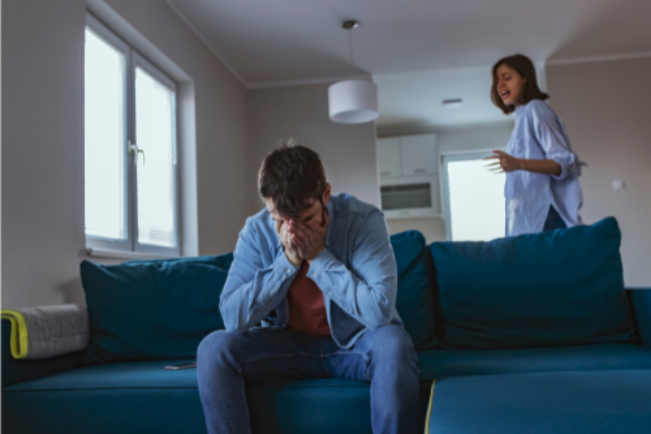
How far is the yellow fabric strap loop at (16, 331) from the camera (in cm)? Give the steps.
Edges: (11, 310), (23, 358)
Actual span ~ 14.7 cm
Span in pixels = sqrt((23 - 11)**2 + (358 - 310)**2) = 49 px
Focal length ~ 580 px
Depth = focal length * actual span / span in pixels = 580 * 14.7 / 49 = 174.0 cm
